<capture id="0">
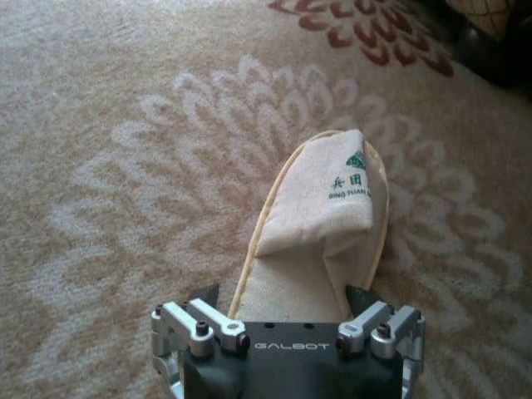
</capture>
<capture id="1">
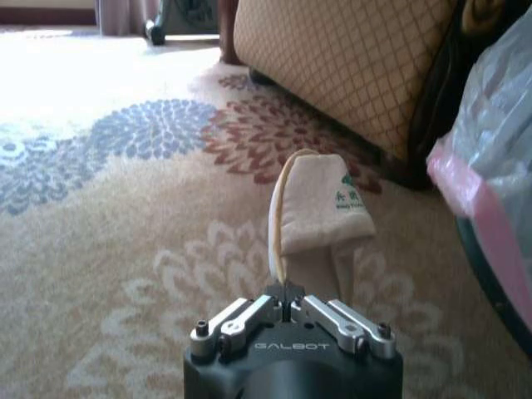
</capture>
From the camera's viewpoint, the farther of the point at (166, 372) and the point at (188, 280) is the point at (188, 280).
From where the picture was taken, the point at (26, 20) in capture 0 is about 14.1 inches away.
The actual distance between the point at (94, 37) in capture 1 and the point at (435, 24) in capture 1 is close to 79.9 inches.
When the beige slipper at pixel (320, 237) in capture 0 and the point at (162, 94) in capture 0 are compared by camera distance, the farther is the point at (162, 94) in capture 0.
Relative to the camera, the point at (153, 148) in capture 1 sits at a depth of 25.6 inches.
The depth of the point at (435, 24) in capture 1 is 17.8 inches.
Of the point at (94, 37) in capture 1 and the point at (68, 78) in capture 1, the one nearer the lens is the point at (68, 78) in capture 1.
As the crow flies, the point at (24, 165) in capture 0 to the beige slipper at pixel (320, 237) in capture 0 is 10.6 inches.
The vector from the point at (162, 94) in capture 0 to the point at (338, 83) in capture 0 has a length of 9.3 inches.
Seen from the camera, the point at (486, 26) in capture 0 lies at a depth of 16.6 inches.
